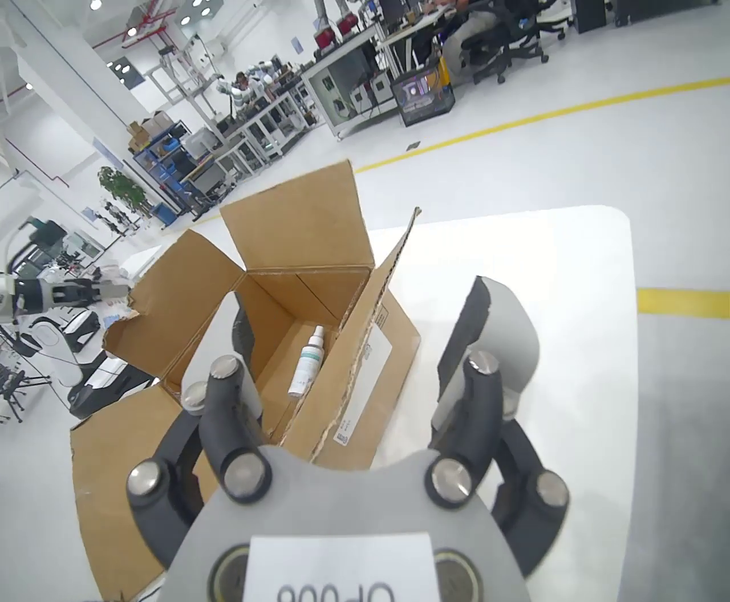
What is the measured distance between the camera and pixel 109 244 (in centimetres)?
567.3

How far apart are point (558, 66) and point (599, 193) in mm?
1735

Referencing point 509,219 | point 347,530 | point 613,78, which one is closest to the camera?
point 347,530

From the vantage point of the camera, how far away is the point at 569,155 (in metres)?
1.348

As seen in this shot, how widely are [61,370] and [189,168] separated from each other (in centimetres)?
473.1

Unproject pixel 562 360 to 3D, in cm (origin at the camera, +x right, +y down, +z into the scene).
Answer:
(24.2, 7.6, 30.3)

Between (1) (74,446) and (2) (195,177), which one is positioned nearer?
(1) (74,446)

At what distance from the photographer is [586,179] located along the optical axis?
1.198 metres

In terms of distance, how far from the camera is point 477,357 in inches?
3.12

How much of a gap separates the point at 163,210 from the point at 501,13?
20.576ft

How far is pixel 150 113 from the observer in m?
5.074

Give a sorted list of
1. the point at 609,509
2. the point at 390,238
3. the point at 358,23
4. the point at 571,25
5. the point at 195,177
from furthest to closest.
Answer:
the point at 195,177, the point at 358,23, the point at 571,25, the point at 390,238, the point at 609,509

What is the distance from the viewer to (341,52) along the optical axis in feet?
9.431

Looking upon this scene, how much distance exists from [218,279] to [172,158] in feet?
20.284

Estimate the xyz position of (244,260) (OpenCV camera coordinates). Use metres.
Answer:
(-0.197, -0.060, 0.500)

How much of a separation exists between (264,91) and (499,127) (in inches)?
181.19

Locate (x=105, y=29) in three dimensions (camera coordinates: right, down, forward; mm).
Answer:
(-4901, -5310, 4844)

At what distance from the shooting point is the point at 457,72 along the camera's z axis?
2591 millimetres

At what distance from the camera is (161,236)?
5.399 meters

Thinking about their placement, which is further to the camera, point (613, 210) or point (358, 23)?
point (358, 23)

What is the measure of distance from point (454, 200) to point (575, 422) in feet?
5.081

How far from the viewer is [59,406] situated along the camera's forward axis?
8.849ft
